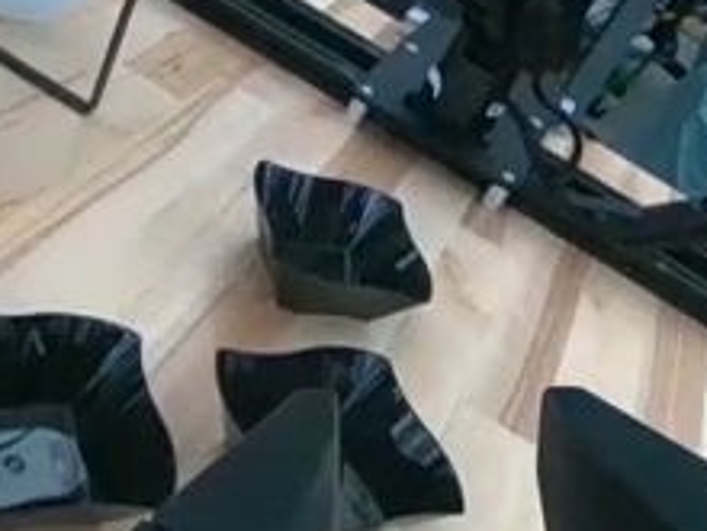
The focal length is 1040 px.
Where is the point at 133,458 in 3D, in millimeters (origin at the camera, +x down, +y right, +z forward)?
(71, -81, 383)

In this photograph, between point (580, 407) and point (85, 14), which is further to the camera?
point (85, 14)

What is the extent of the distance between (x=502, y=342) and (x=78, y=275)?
23.6 cm

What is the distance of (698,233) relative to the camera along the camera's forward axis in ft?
2.23

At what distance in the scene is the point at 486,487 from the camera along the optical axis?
482 millimetres

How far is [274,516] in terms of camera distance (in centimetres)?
7.5

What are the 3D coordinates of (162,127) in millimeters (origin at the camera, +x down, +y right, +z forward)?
(-79, -110, 597)

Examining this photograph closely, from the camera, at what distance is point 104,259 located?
0.49 meters

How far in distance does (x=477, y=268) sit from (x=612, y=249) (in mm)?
122

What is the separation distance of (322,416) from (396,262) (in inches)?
17.63

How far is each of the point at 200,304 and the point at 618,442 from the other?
0.41m

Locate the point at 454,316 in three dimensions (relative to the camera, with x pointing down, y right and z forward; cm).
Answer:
(2.8, 5.6, 57.7)

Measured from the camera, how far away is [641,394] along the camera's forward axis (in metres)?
0.60

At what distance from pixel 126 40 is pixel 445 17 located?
202 millimetres

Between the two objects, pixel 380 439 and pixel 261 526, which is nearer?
pixel 261 526

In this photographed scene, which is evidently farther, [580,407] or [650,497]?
[580,407]

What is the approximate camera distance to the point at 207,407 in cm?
44.3

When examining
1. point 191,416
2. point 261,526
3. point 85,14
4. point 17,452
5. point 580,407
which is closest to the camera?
point 261,526

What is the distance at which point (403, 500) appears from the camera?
1.376 ft

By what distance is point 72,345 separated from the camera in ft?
1.29

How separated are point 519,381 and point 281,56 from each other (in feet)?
0.98

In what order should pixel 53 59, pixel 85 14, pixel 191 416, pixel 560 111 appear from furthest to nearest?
pixel 560 111 > pixel 85 14 > pixel 53 59 > pixel 191 416

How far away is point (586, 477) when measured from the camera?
0.296 feet
